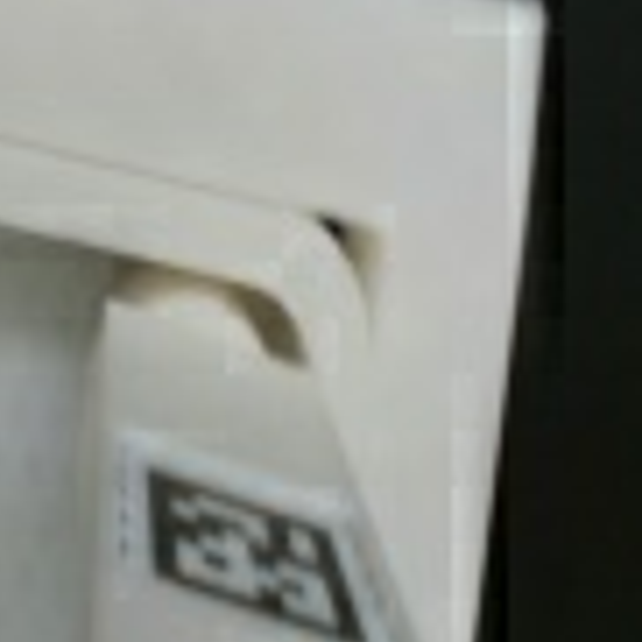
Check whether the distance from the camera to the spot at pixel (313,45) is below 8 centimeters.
no
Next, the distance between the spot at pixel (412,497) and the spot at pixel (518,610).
4.4 centimeters
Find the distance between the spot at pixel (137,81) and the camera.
15.7 centimeters
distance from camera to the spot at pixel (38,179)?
15.6 centimeters
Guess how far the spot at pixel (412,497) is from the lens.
17.1 centimeters
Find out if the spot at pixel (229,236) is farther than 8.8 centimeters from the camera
yes
